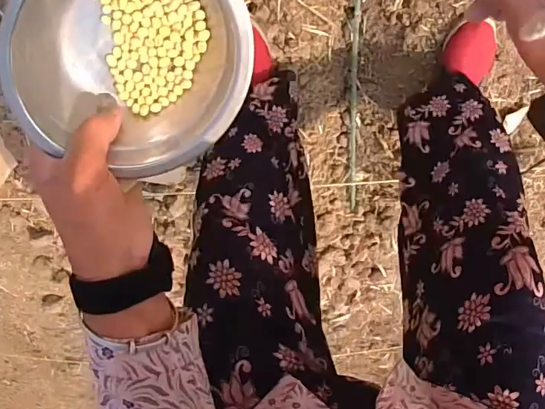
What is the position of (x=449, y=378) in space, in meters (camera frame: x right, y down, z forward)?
(0.174, 0.188, 0.430)

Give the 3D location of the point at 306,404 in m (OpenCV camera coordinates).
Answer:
(0.024, 0.193, 0.413)

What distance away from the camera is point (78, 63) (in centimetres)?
26.7

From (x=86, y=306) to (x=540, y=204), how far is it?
1.21 m

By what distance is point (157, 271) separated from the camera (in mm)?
299

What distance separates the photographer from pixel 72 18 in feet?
0.81

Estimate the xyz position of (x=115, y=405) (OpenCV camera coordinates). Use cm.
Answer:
(-11.0, 13.2, 27.0)

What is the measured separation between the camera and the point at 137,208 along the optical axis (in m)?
0.28

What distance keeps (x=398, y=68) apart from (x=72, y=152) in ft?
2.26

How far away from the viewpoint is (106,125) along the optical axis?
0.859 ft

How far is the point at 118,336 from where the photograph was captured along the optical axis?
261 mm

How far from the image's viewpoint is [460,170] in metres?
0.58

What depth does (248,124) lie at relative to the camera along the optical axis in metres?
0.68

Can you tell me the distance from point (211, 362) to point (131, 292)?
0.20 metres

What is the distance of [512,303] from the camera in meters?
0.41
